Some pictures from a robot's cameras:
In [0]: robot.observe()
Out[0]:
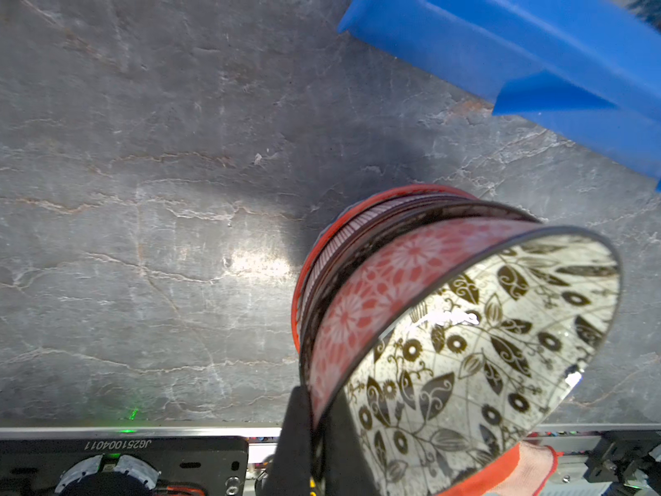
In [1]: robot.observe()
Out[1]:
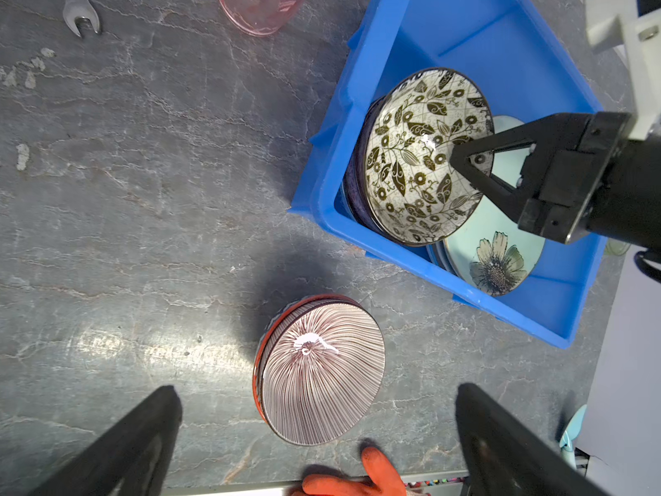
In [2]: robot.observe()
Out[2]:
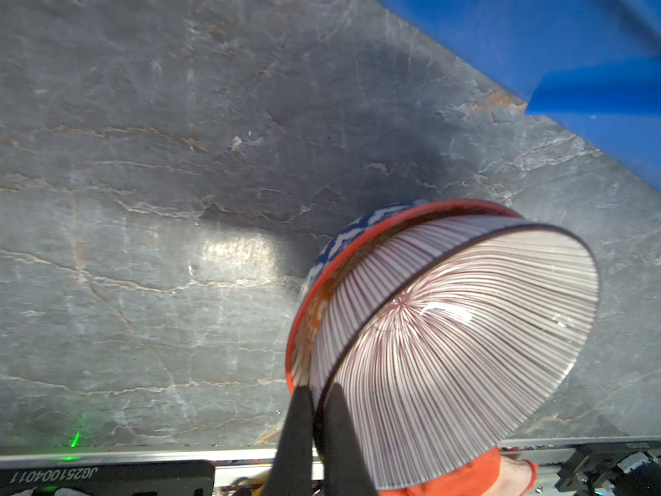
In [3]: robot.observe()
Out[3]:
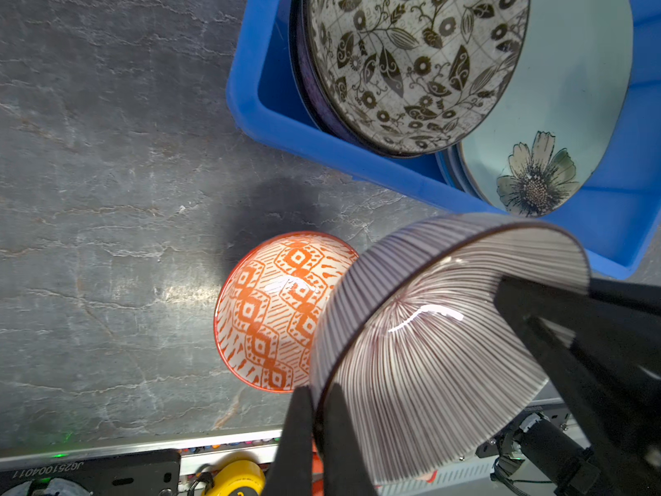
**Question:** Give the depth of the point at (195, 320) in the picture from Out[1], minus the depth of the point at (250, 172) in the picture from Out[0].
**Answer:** 81 mm

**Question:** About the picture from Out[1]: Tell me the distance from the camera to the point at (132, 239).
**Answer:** 212 mm

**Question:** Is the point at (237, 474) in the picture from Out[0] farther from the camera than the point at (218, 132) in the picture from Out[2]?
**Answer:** Yep

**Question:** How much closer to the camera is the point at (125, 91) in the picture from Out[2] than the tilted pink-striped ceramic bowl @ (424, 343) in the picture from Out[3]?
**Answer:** 50 mm

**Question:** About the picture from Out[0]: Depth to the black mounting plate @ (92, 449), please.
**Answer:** 192 mm

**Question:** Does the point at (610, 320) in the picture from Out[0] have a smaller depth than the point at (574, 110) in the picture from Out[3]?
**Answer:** Yep

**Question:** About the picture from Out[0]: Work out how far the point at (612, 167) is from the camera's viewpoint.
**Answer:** 217 mm

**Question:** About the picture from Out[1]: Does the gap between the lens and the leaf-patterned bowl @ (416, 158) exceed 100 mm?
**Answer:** Yep

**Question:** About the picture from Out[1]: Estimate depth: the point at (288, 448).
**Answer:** 299 mm

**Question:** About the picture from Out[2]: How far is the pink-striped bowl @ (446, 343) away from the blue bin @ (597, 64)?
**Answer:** 118 mm

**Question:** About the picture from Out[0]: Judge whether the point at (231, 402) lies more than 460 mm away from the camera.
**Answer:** Nope

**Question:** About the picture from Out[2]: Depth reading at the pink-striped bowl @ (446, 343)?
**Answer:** 149 mm

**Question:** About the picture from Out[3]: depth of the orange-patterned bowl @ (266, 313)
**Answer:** 220 mm

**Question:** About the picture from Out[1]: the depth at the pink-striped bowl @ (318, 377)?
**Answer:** 272 mm

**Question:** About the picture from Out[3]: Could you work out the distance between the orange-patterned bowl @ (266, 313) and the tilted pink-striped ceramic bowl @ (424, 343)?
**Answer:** 120 mm

